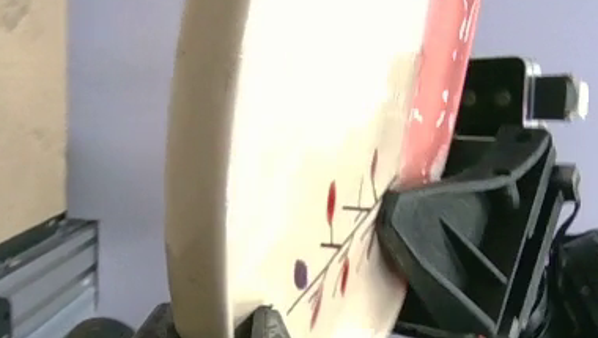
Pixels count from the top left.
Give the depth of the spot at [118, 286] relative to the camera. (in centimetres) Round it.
Around 71 cm.

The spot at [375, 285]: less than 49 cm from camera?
Yes.

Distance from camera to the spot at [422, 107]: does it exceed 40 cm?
No.

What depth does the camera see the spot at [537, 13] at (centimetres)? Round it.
The spot at [537, 13] sits about 64 cm away.

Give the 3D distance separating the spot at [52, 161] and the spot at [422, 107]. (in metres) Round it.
Straight line: 0.44 m.

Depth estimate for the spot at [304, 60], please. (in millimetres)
The depth is 150 mm.

